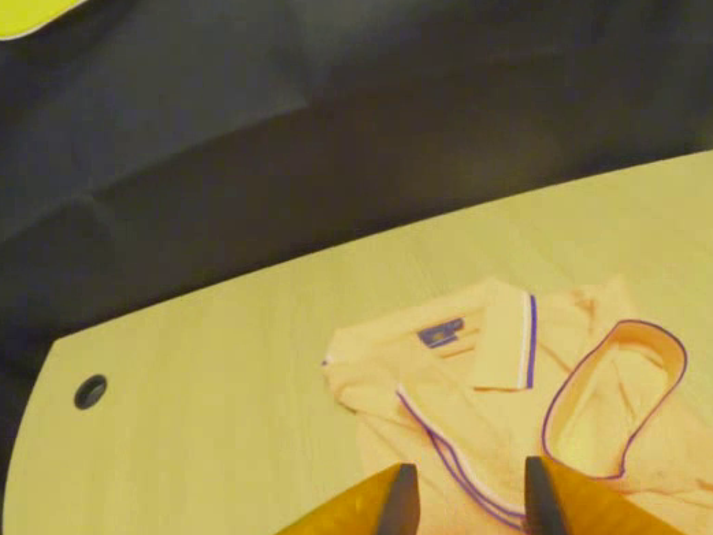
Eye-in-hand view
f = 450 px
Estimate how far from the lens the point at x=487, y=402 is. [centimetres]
Around 28.0 centimetres.
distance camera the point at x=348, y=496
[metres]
Around 0.120 metres.
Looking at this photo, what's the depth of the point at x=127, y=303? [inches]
Around 22.8 inches.
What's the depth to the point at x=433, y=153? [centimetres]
Around 51.8 centimetres.
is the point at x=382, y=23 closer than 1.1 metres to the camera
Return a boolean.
True
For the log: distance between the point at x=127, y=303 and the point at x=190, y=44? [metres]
Around 0.397 metres.
